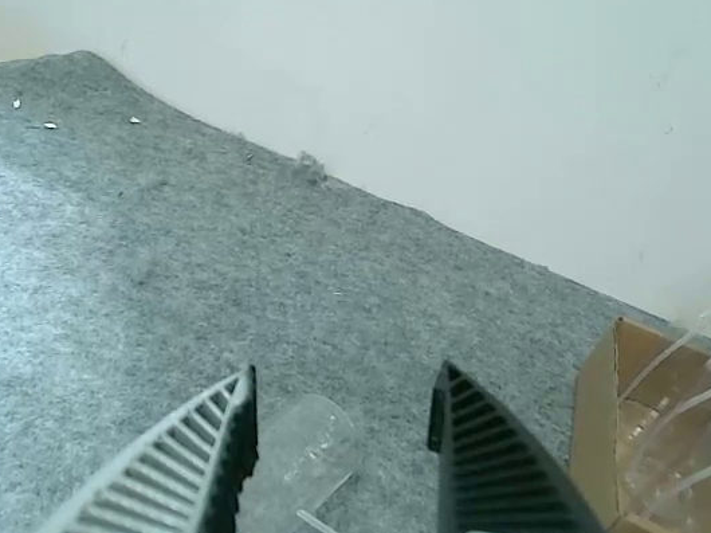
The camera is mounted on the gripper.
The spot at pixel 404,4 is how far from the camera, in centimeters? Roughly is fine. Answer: 46cm
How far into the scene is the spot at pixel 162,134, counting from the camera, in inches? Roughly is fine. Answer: 21in
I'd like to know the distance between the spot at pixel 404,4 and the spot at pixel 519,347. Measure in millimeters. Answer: 263mm
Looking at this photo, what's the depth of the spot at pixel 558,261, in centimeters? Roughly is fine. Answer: 51cm
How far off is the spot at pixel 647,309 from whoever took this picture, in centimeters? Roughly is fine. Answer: 50cm
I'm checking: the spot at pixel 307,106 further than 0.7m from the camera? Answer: No
